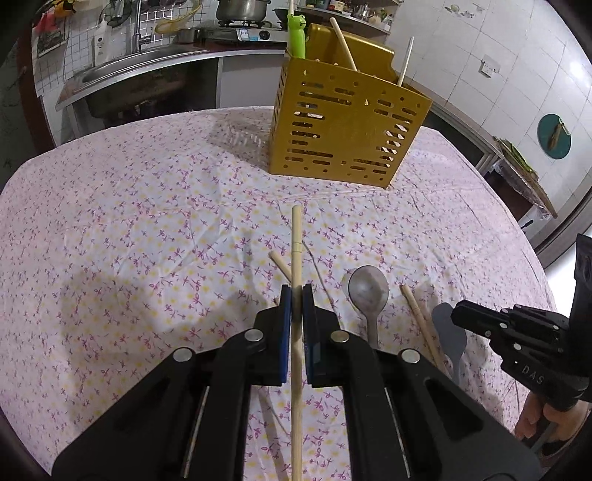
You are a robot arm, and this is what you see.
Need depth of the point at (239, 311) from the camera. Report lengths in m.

0.151 m

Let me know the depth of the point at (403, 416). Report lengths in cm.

4.8 cm

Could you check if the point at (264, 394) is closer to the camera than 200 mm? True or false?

True

